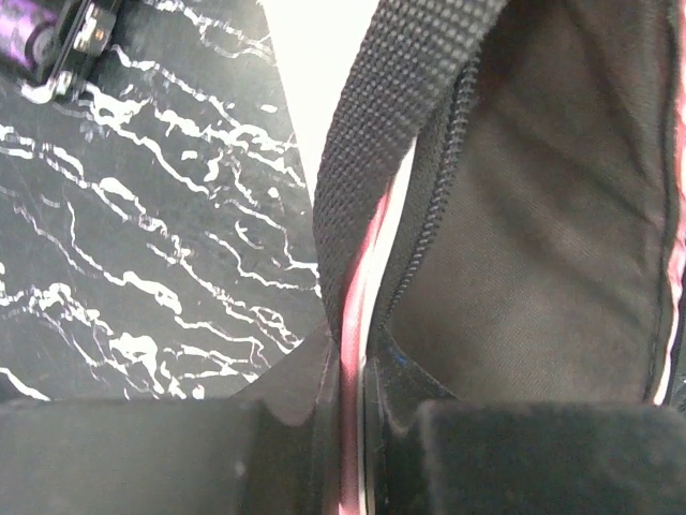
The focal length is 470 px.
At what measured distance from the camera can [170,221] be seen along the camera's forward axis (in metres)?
0.360

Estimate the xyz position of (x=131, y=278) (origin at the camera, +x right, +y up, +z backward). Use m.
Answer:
(-0.168, -0.017, -0.373)

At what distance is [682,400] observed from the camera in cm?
34.9

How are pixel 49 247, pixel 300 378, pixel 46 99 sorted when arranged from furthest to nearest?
pixel 49 247 > pixel 46 99 > pixel 300 378

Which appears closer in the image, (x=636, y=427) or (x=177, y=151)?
(x=636, y=427)

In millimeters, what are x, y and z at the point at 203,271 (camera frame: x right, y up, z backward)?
(-109, -11, -366)

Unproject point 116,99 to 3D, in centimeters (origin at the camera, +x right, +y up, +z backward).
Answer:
(-16.5, 11.6, -34.4)

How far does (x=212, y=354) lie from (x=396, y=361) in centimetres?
31.2

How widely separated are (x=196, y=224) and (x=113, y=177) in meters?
0.072

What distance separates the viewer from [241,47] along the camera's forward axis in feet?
1.075

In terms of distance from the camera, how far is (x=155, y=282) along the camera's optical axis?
372mm

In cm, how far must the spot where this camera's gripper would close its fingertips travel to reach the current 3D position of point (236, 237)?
22.7

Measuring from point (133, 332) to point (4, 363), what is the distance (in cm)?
12.3

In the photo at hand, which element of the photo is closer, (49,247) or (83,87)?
(83,87)

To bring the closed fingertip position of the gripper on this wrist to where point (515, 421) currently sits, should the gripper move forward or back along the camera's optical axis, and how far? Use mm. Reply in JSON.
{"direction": "back", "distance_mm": 117}

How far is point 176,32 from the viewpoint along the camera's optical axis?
0.330 meters

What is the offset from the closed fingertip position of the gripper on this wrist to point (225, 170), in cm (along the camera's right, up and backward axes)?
(-8.9, 8.4, -19.8)

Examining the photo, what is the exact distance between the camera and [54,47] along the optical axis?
0.304 metres

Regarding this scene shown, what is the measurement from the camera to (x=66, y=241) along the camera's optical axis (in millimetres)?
372

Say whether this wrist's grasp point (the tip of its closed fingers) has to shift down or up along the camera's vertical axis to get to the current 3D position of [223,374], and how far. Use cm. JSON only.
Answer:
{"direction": "down", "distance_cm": 7.7}

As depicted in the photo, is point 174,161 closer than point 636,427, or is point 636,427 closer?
point 636,427

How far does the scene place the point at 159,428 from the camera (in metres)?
0.033

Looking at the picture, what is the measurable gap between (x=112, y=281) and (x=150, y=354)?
67 millimetres

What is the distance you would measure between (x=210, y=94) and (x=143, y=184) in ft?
0.279

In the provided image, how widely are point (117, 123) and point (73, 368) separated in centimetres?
20.7

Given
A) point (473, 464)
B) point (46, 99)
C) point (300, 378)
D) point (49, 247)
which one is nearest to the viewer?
point (473, 464)

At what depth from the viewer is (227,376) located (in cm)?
38.2
